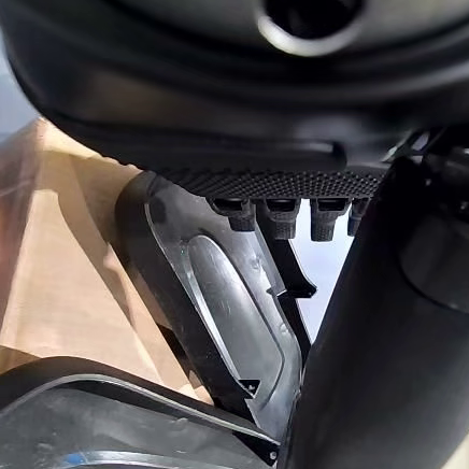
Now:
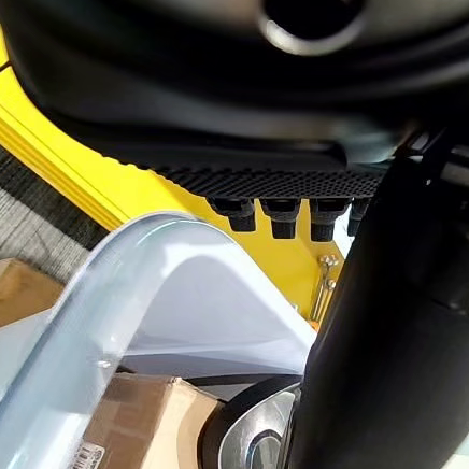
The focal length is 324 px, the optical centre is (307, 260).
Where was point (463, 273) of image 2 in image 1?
on the gripper
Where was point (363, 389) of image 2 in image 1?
on the gripper
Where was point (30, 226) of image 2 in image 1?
out of view
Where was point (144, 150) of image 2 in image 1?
on the gripper
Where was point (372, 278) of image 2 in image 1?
on the gripper
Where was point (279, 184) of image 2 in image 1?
on the gripper
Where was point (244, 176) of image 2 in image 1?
on the gripper
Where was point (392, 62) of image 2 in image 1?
on the gripper
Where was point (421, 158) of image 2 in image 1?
on the gripper
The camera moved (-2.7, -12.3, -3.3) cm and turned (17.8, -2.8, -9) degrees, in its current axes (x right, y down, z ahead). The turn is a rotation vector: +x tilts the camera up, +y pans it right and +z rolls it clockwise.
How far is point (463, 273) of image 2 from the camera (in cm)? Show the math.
Match in image 1: it moves with the camera, so can't triangulate
Depth ≈ 5.0 cm
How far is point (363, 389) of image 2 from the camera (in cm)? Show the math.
Match in image 1: it moves with the camera, so can't triangulate
Depth ≈ 6.3 cm
